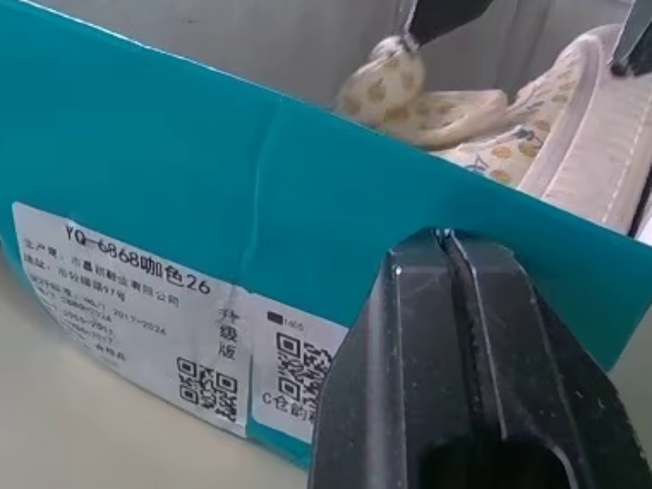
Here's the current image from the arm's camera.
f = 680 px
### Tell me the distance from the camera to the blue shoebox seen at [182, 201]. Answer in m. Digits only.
0.123

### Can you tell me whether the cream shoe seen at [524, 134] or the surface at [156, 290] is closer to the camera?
surface at [156, 290]

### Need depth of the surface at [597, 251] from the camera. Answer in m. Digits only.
0.093

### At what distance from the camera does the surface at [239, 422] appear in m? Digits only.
0.154

